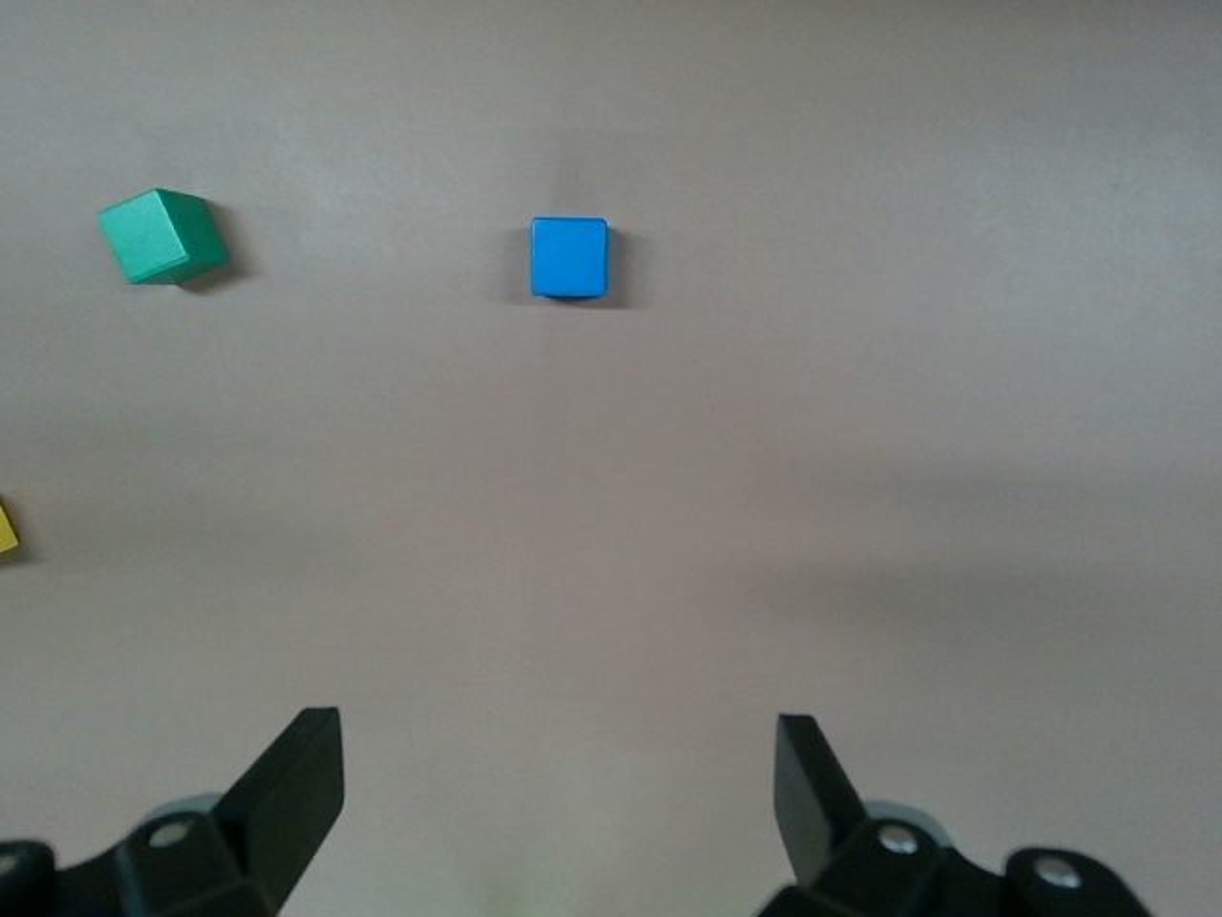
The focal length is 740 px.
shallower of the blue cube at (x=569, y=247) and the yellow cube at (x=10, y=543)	the blue cube
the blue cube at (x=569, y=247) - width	4.9 centimeters
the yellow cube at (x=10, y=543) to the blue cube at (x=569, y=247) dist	51.6 centimeters
